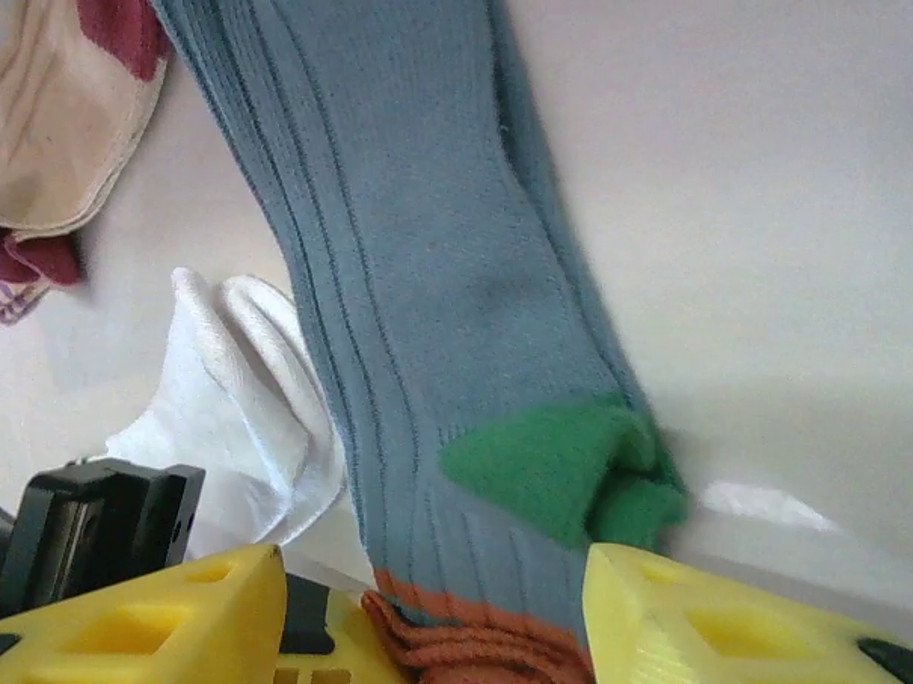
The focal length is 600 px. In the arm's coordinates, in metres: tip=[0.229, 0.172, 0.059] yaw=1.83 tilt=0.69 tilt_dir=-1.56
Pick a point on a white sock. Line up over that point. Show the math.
White sock: pixel (249, 391)
Where the gripper would land: (533, 496)
Offset right in the image ~ -0.096 m
Offset up in the image ~ -0.002 m
Image right, in the arm's axes = (cos(yaw), sin(yaw)) = (cos(1.83), sin(1.83)) = (-0.256, 0.967)
Image up, in the arm's axes = (-sin(yaw), cos(yaw)) = (-0.967, -0.256)
Move = offset right * image right + offset up * image up = -0.096 * (-0.256, 0.967) + (-0.002) * (-0.967, -0.256) = (0.027, -0.092) m
Goal = tip + move = (0.229, 0.172) + (0.027, -0.092) = (0.256, 0.080) m
Length of the move = sqrt(0.027**2 + (-0.092)**2) = 0.096 m
Lined up already (within 0.02 m)? 0.096 >= 0.02, so no
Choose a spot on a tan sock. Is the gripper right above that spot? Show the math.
Tan sock: pixel (53, 135)
Where the gripper would land: (533, 496)
Offset right in the image ~ -0.222 m
Offset up in the image ~ 0.075 m
Image right, in the arm's axes = (cos(yaw), sin(yaw)) = (cos(1.83), sin(1.83)) = (-0.256, 0.967)
Image up, in the arm's axes = (-sin(yaw), cos(yaw)) = (-0.967, -0.256)
Move = offset right * image right + offset up * image up = -0.222 * (-0.256, 0.967) + 0.075 * (-0.967, -0.256) = (-0.016, -0.234) m
Goal = tip + move = (0.229, 0.172) + (-0.016, -0.234) = (0.213, -0.062) m
Length of the move = sqrt((-0.016)**2 + (-0.234)**2) = 0.235 m
Lined up (within 0.02 m)? 0.235 >= 0.02, so no
